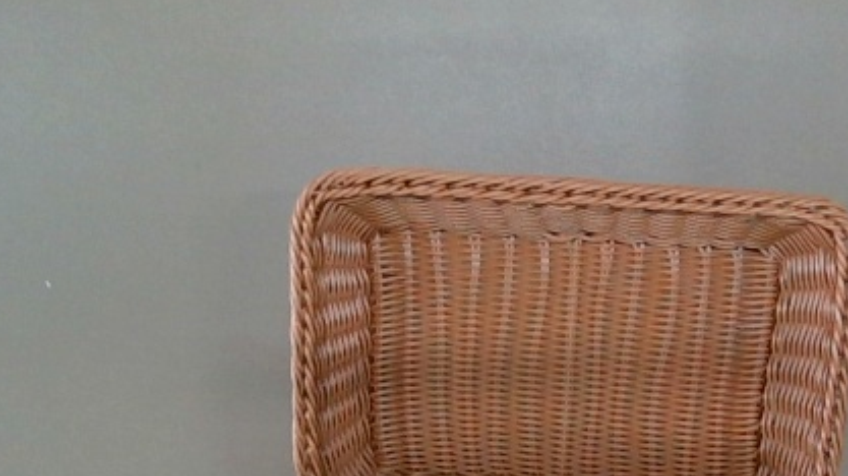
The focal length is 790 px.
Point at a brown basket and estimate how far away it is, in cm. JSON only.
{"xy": [554, 371], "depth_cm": 54.2}
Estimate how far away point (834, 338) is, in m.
0.476
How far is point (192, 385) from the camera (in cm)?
55.6
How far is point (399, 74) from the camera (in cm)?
51.2
